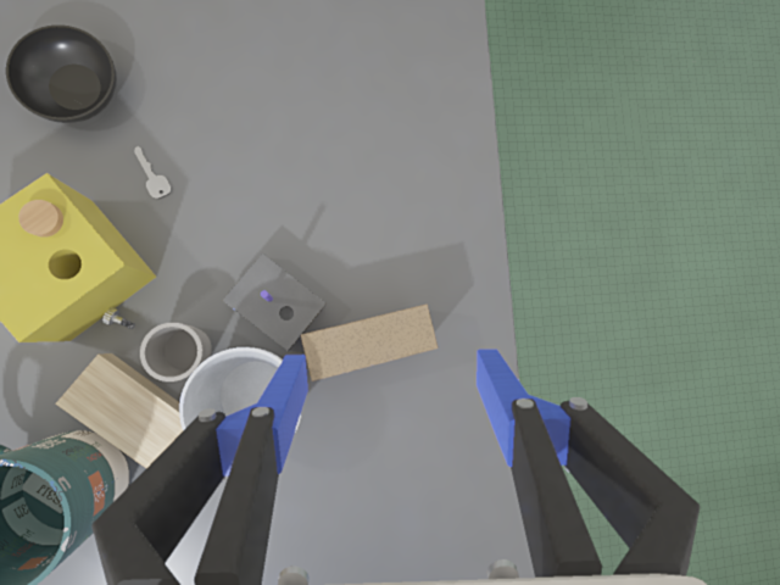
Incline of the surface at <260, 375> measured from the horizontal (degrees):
0°
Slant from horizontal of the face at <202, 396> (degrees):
80°
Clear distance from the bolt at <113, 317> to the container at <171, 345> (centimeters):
2.6 centimeters
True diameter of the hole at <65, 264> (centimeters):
2.2 centimeters
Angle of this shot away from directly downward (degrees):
10°
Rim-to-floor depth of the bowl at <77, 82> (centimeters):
2.4 centimeters
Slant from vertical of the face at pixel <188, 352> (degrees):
90°
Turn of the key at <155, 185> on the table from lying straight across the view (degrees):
61°
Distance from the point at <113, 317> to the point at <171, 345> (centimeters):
5.1 centimeters
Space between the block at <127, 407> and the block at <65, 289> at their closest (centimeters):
2.9 centimeters
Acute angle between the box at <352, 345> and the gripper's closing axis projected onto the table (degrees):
12°
